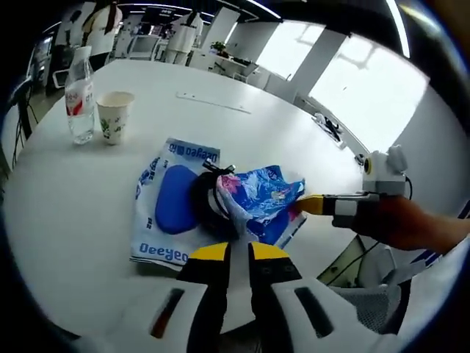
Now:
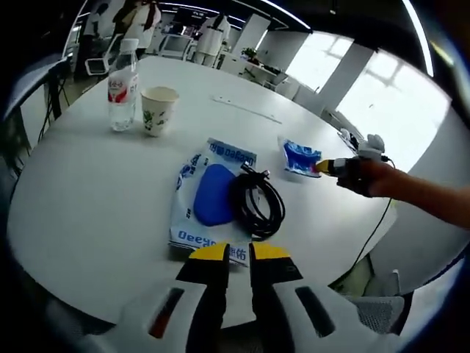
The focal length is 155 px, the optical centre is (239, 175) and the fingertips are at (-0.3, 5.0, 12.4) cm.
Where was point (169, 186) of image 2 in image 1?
[129, 196]
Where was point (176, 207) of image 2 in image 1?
[137, 217]
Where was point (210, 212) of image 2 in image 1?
[173, 218]
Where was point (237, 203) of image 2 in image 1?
[200, 206]
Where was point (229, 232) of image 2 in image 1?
[193, 238]
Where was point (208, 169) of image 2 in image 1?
[168, 172]
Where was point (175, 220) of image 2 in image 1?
[136, 233]
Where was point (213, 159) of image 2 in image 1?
[173, 161]
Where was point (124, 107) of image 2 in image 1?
[82, 119]
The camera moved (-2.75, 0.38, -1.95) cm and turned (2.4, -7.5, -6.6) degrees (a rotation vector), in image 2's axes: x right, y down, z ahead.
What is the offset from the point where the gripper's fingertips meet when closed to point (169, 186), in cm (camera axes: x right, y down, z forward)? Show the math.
Same point in image 1: (129, 196)
Lens distortion: too large to triangulate
Depth by eye ≈ 21.2 cm
Right of the camera ≈ -10.4 cm
Down from the camera ≈ 1.7 cm
Offset = (right, down, depth) − fingertips = (-10.4, 1.7, 21.2) − (-0.3, 5.0, 12.4) = (-10.1, -3.3, 8.8) cm
Between the fingers? no
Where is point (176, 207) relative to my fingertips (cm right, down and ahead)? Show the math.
Same point in image 1: (137, 217)
Lens distortion: too large to triangulate
Depth by eye ≈ 18.7 cm
Right of the camera ≈ -8.2 cm
Down from the camera ≈ 4.1 cm
Offset = (right, down, depth) − fingertips = (-8.2, 4.1, 18.7) − (-0.3, 5.0, 12.4) = (-7.9, -0.9, 6.3) cm
Between the fingers? no
